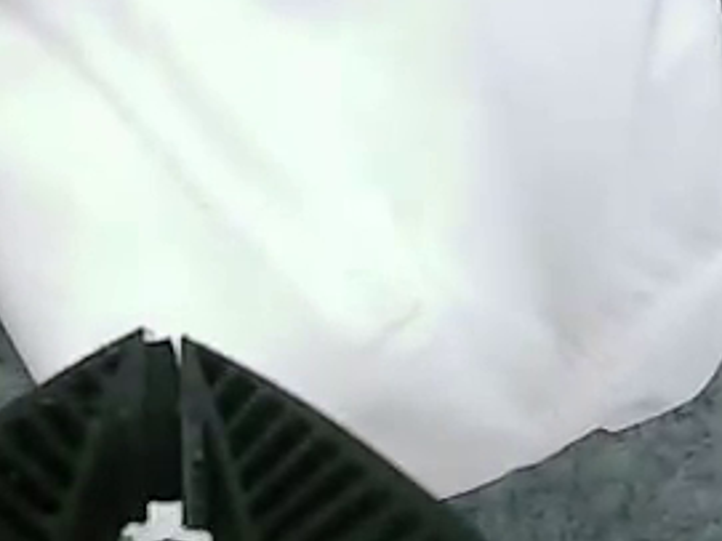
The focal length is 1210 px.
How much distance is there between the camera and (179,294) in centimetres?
20.0

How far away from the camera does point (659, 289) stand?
225mm

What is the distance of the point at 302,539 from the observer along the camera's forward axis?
0.333 feet

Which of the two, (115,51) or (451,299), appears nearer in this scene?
(115,51)

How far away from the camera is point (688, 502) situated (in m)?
0.267

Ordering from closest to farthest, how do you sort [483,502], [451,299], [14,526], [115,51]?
[14,526] → [115,51] → [451,299] → [483,502]

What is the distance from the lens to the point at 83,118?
0.192 m

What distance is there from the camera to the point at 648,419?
0.843ft

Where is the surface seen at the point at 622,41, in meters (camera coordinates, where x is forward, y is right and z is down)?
(0.212, 0.045, -0.040)

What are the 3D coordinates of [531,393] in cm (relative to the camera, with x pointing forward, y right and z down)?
(22.0, 3.0, 2.2)

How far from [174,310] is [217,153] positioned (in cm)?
2.7

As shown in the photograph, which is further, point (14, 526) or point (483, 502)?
point (483, 502)

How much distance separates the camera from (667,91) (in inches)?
8.48

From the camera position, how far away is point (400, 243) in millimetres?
208

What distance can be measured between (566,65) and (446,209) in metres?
0.032

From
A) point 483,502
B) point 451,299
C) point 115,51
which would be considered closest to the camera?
point 115,51

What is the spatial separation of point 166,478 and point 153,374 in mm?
11

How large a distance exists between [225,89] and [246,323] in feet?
0.129

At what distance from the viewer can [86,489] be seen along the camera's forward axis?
0.348 ft

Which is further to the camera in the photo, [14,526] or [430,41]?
[430,41]

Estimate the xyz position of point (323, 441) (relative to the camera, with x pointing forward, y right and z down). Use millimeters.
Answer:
(114, -4, 16)

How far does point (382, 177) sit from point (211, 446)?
0.323 ft
